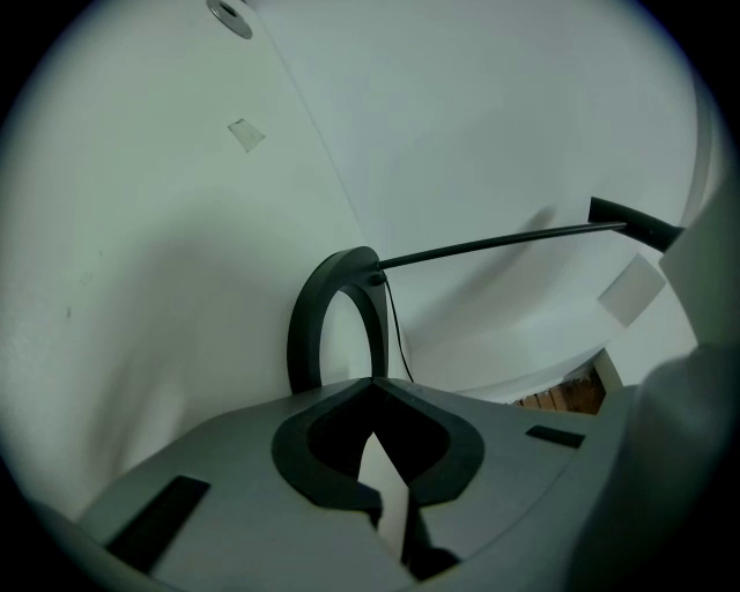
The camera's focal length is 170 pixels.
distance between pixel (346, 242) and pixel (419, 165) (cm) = 13.9
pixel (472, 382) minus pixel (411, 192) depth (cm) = 13.7
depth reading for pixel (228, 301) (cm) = 6.0
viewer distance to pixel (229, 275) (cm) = 6.2
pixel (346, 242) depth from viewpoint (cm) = 19.2
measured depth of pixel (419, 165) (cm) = 18.9
